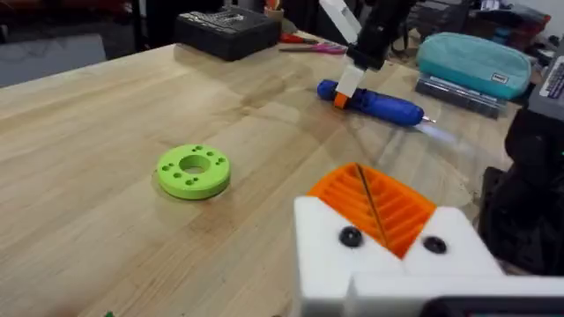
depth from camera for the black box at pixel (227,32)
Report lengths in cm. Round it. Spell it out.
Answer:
Seventy centimetres.
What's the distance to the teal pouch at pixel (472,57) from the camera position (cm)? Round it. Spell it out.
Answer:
Seventy-two centimetres.
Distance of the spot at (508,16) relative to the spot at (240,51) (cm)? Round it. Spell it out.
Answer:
One hundred thirty centimetres.
